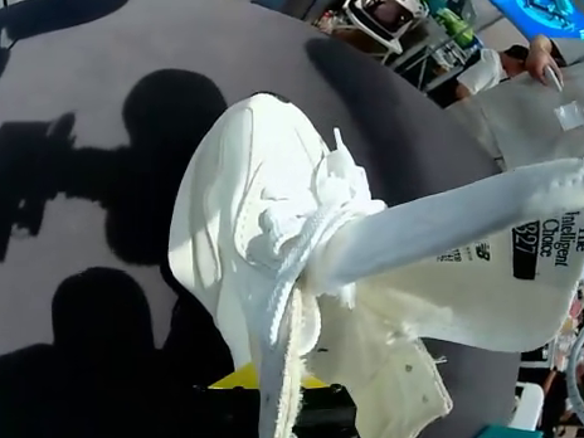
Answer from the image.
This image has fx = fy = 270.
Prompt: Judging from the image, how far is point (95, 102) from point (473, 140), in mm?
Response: 707 mm

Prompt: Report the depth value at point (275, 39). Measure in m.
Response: 0.274 m

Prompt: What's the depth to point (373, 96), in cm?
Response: 32.7 cm

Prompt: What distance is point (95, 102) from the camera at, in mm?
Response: 159 mm

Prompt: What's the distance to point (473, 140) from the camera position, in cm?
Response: 52.1 cm

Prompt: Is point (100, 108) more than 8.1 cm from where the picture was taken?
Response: yep

